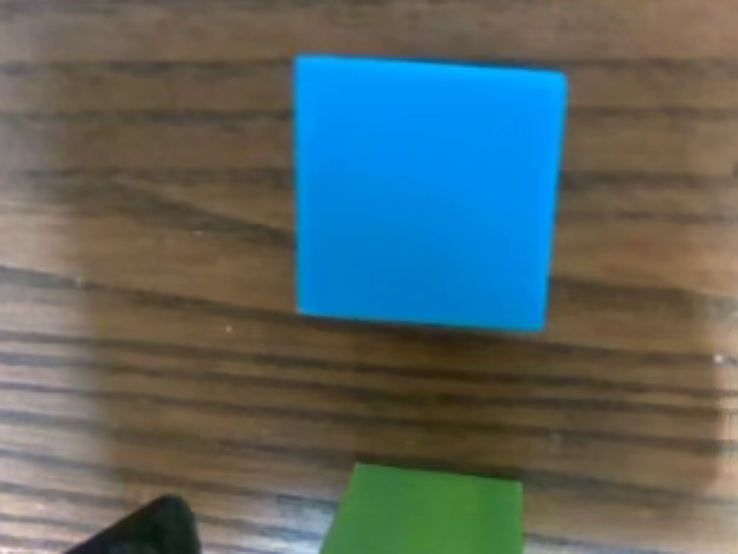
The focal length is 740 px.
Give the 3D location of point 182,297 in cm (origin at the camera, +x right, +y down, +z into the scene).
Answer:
(-2.6, 0.3, 11.0)

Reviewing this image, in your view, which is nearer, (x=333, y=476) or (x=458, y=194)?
(x=458, y=194)

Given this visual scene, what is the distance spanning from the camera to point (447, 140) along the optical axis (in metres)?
0.075

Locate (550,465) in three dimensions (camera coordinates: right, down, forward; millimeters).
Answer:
(27, 28, 107)

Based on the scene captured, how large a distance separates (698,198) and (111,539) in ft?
0.268

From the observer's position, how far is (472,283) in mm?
76

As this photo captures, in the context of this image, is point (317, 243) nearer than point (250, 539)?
Yes

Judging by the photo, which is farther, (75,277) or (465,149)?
(75,277)

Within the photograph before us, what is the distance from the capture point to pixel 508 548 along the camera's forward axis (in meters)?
0.093

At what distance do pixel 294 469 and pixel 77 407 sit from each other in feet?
0.113

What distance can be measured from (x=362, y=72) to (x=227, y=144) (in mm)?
34

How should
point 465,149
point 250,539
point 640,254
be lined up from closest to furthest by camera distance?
point 465,149 → point 640,254 → point 250,539

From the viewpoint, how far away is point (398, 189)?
0.252 ft

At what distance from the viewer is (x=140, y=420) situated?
0.117 m

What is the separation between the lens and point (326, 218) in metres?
0.079

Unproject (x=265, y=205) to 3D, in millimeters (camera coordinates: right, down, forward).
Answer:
(-14, -10, 104)

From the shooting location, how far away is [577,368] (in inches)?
4.03

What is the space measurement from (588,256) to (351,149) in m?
0.040

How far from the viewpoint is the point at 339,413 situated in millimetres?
111

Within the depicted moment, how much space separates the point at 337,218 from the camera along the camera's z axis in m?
0.078

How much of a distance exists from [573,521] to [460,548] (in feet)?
0.084

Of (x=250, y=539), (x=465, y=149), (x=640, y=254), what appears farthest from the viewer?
(x=250, y=539)
